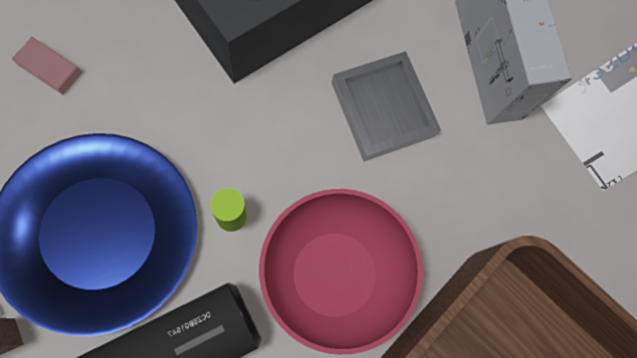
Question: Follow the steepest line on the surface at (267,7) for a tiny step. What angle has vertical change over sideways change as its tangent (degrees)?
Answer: 0°

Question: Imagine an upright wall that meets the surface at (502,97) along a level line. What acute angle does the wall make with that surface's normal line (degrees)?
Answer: 90°

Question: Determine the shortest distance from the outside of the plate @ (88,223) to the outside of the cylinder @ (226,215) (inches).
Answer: 0.6 in

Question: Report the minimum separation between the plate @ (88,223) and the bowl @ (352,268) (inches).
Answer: 2.3 in

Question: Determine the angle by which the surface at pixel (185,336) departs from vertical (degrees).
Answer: 82°

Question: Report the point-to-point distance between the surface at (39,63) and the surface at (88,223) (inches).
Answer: 5.5 in

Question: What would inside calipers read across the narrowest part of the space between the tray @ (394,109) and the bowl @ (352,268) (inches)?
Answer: 1.8 in

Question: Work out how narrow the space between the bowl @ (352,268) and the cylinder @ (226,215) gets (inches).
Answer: 1.0 in

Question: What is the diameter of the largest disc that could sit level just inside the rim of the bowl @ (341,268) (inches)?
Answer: 4.4 in

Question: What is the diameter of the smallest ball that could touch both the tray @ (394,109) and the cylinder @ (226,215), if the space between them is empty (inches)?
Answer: 4.3 in

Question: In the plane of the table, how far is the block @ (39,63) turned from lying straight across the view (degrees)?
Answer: 33°

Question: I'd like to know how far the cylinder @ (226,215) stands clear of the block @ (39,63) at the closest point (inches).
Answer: 6.4 in

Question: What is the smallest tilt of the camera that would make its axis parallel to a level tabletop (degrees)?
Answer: 75°

